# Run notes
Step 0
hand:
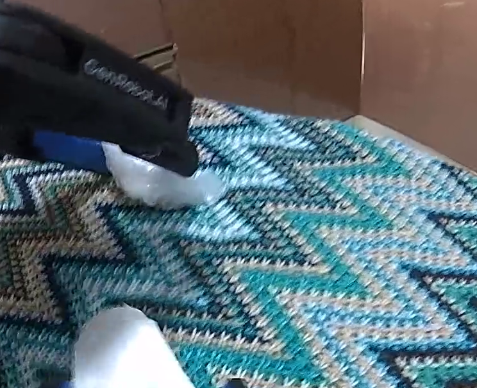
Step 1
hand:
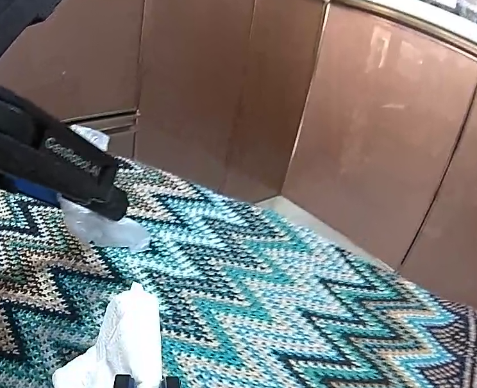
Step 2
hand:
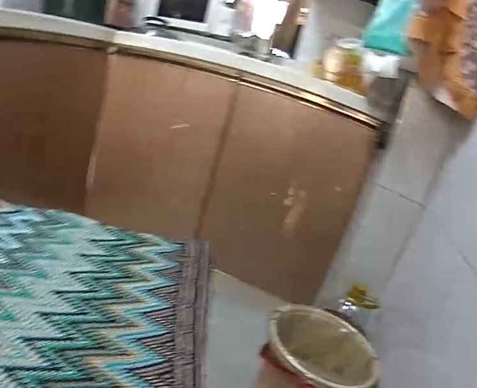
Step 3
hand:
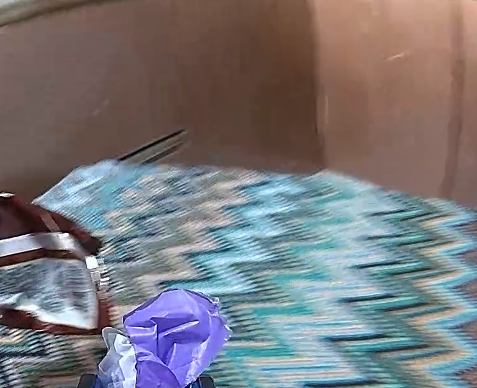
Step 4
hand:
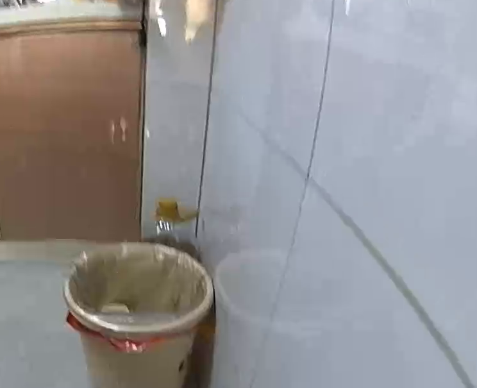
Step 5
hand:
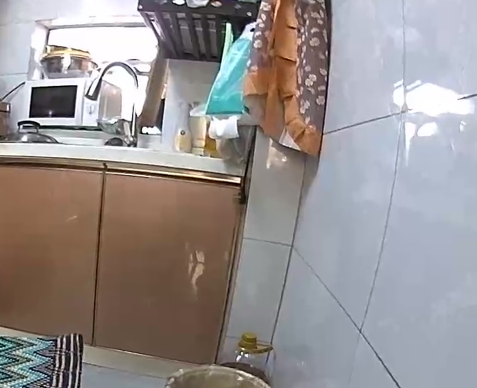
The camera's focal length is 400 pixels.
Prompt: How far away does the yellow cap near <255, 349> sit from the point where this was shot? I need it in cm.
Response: 99.1 centimeters

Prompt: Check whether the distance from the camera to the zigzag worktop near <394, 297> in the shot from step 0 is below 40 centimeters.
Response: Yes

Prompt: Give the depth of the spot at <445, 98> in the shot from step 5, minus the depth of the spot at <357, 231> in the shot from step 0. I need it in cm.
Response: 19.6 centimeters

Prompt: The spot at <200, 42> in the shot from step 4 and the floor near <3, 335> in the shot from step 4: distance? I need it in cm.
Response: 84.8 centimeters

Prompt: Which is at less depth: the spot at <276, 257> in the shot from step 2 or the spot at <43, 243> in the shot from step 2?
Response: The spot at <43, 243> in the shot from step 2

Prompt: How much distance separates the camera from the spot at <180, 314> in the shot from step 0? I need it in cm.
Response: 14.9 centimeters

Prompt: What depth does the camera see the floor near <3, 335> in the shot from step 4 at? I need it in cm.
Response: 81.6 centimeters

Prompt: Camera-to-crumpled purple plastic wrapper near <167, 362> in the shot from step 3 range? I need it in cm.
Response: 10.8 centimeters

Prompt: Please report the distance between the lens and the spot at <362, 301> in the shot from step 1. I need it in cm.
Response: 28.5 centimeters

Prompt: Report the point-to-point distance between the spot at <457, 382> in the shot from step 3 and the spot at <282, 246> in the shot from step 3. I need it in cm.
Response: 19.7 centimeters

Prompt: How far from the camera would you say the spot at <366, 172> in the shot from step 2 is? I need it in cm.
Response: 116.1 centimeters

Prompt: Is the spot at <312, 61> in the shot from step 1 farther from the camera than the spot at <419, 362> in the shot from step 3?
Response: Yes

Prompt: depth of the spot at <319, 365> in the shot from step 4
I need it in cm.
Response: 27.1 centimeters

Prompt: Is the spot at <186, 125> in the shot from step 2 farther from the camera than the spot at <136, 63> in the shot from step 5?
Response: No

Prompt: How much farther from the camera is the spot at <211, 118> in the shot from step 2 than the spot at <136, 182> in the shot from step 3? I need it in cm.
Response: 73.1 centimeters

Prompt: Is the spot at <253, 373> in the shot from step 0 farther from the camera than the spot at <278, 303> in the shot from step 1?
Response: No

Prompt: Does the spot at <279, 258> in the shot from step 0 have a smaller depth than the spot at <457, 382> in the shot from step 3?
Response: Yes

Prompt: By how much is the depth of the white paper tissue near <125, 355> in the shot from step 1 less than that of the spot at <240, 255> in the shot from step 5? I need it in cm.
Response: 98.5 centimeters

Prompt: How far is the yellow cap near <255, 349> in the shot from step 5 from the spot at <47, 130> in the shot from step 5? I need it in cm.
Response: 138.2 centimeters

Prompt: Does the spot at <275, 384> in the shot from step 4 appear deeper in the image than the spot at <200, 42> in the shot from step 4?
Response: No

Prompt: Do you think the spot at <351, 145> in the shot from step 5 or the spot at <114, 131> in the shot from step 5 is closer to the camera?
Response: The spot at <351, 145> in the shot from step 5

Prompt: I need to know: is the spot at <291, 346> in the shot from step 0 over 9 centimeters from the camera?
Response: Yes

